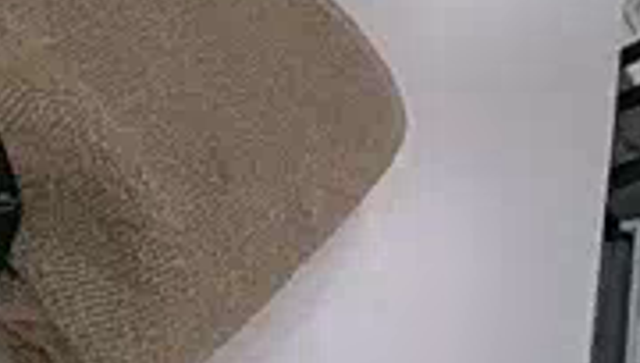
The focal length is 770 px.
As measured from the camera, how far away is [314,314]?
29.5 centimetres

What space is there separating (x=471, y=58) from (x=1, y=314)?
302 millimetres

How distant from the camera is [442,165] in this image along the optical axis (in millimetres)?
381

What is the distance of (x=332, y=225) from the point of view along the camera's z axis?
28.6 centimetres

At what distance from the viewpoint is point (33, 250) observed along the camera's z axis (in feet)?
0.674

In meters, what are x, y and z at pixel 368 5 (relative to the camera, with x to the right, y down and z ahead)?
(0.023, -0.086, 0.383)

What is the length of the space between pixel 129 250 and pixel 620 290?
2.070m

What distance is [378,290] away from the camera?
1.058 feet

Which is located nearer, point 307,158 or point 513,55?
point 307,158

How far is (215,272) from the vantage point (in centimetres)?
23.9

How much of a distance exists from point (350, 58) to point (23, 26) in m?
0.137

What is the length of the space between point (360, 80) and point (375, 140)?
0.026m

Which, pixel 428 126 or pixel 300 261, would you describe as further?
pixel 428 126

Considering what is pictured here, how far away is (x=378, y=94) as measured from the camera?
323 millimetres

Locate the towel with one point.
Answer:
(222, 97)

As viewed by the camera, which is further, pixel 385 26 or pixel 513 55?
pixel 513 55

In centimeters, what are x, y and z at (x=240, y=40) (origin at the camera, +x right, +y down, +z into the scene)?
(-3.0, -5.1, 28.2)

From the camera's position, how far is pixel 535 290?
0.399 m
